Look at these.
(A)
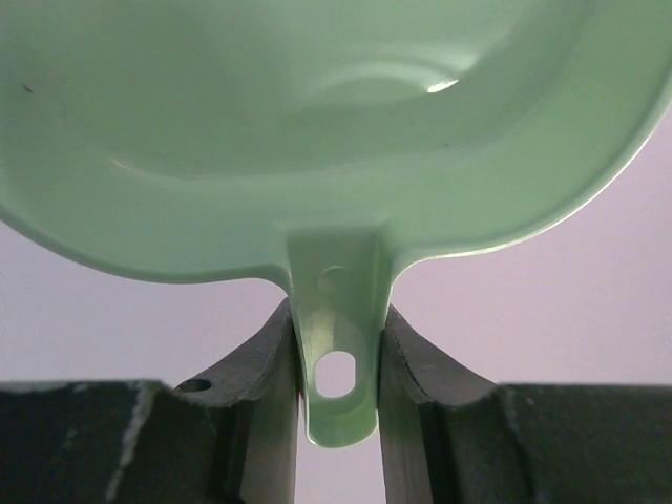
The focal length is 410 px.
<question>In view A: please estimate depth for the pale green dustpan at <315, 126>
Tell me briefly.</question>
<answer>That's 106 millimetres.</answer>
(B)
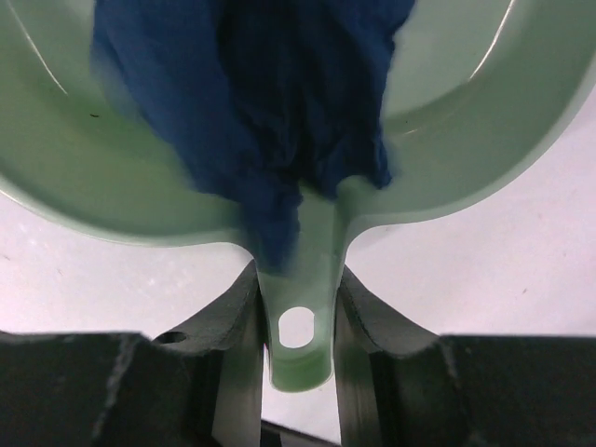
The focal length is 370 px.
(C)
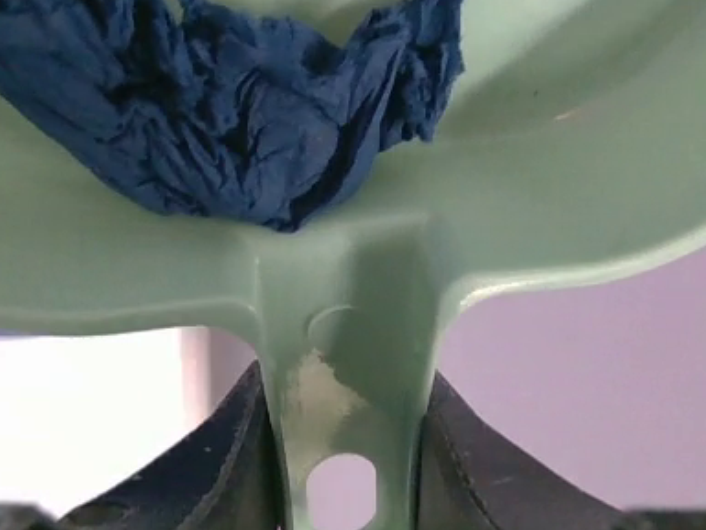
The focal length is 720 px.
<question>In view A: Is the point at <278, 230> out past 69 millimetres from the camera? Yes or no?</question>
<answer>yes</answer>
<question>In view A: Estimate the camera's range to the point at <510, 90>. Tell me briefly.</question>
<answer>Around 102 millimetres.</answer>
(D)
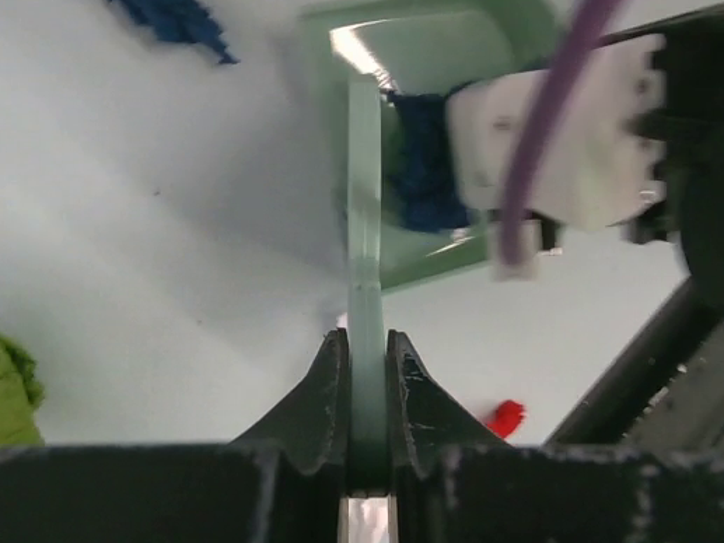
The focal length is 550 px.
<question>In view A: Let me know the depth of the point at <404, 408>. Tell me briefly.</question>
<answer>Its depth is about 65 millimetres.</answer>
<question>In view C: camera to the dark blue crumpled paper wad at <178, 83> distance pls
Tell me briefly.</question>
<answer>94 millimetres or so.</answer>
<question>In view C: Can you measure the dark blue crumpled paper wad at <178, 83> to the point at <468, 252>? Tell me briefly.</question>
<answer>About 45 millimetres, straight-line.</answer>
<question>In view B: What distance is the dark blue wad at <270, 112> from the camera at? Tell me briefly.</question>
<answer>The depth is 99 millimetres.</answer>
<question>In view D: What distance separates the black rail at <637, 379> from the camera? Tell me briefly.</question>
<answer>It's 353 millimetres away.</answer>
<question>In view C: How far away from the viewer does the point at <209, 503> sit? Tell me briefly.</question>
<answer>76 millimetres or so.</answer>
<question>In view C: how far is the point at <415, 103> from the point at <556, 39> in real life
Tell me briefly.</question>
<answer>roughly 30 millimetres</answer>
